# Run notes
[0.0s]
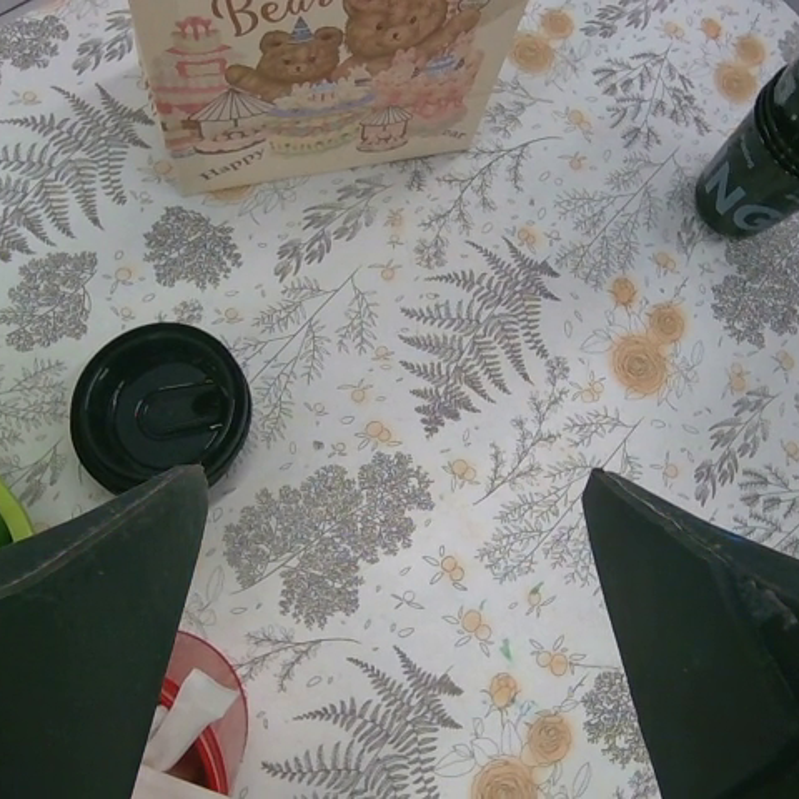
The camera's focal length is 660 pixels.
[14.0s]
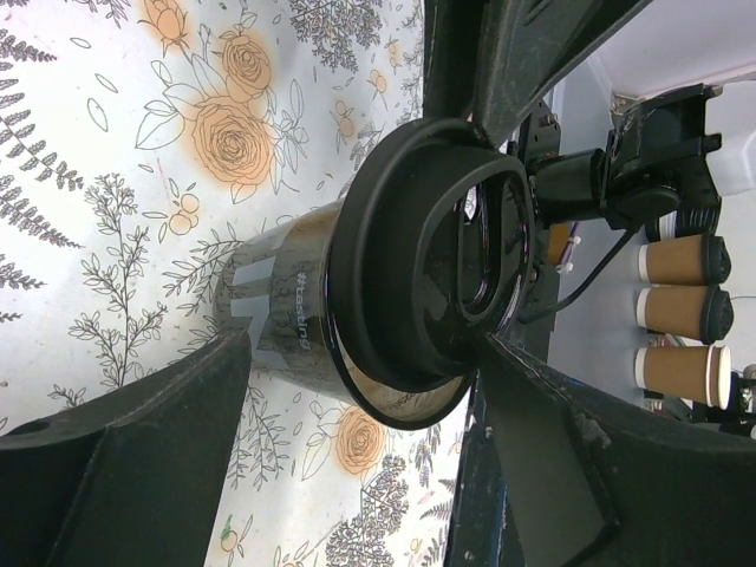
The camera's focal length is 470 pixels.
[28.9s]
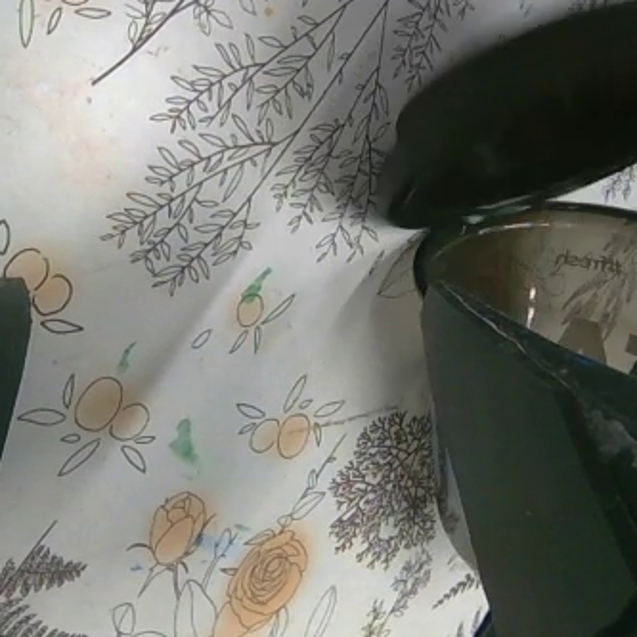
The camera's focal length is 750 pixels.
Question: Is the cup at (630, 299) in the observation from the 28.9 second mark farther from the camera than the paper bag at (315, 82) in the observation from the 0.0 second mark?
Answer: no

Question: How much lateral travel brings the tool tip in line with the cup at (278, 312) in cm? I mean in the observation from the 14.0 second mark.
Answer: left by 3 cm

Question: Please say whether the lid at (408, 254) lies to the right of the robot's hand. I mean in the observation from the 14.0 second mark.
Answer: yes

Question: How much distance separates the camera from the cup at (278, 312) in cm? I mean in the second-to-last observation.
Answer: 15 cm

